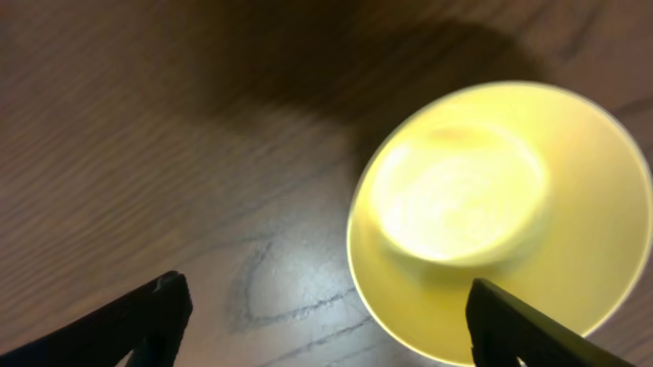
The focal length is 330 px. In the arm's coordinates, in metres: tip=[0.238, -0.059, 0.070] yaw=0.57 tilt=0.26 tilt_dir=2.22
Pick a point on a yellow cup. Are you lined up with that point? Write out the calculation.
Yellow cup: pixel (502, 198)
Spot straight below the gripper: (327, 221)
Gap right in the picture ≈ 0.090 m
Gap up in the picture ≈ 0.015 m
Picture right, in the arm's axes = (cos(yaw), sin(yaw)) = (cos(0.57), sin(0.57)) = (0.842, 0.540)
Picture up, in the arm's axes = (-sin(yaw), cos(yaw)) = (-0.540, 0.842)
Move = gap right × picture right + gap up × picture up = 0.090 × (0.842, 0.540) + 0.015 × (-0.540, 0.842) = (0.068, 0.061) m
New position = tip + move = (0.238, -0.059) + (0.068, 0.061) = (0.306, 0.002) m
Distance to move = √(0.068² + 0.061²) = 0.091 m
Lined up (within 0.02 m)? 0.091 ≥ 0.02, so no
